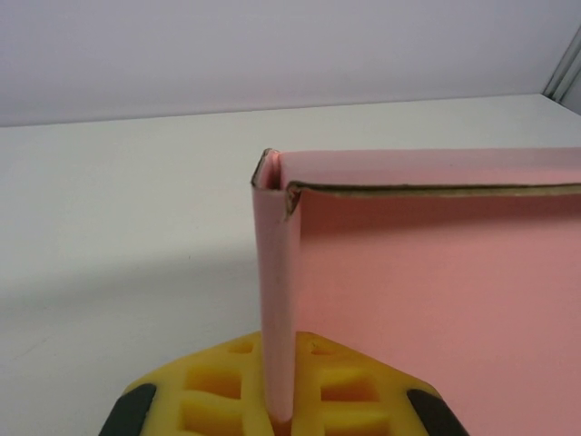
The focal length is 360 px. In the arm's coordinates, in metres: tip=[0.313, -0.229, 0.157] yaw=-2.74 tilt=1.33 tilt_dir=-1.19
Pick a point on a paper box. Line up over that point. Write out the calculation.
Paper box: pixel (436, 290)
Spot straight below the gripper: below the picture
Error right in the picture ≈ 0.046 m
Error up in the picture ≈ 0.024 m
Picture right, in the arm's axes = (cos(yaw), sin(yaw)) = (cos(-2.74), sin(-2.74)) = (-0.920, -0.391)
Picture up, in the arm's axes = (-sin(yaw), cos(yaw)) = (0.391, -0.920)
Move = error right × picture right + error up × picture up = 0.046 × (-0.920, -0.391) + 0.024 × (0.391, -0.920) = (-0.033, -0.040) m
New position = tip + move = (0.313, -0.229) + (-0.033, -0.040) = (0.280, -0.269) m
Distance to move = √((-0.033)² + (-0.040)²) = 0.052 m
Lined up already (within 0.02 m)? 0.052 ≥ 0.02, so no
